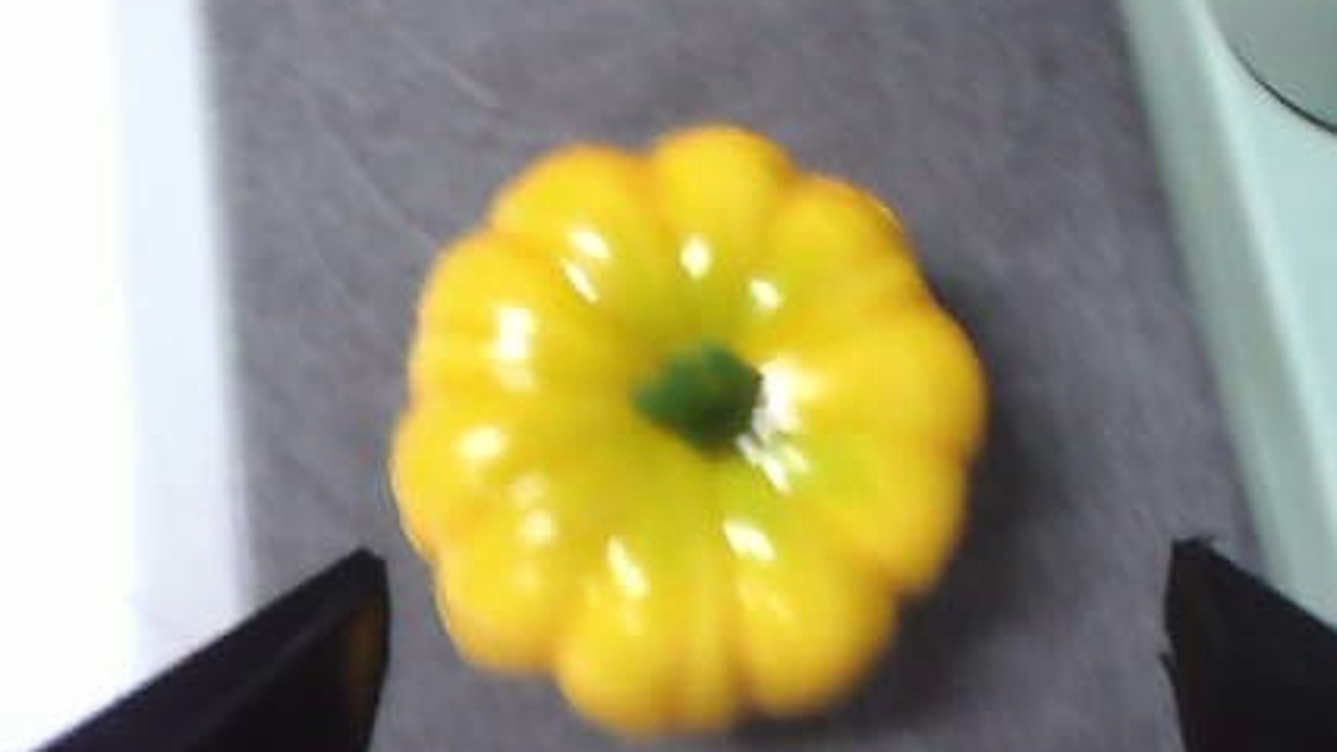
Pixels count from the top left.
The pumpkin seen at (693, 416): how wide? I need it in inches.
Roughly 2.9 inches.
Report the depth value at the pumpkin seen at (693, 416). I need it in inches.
It's about 6.7 inches away.
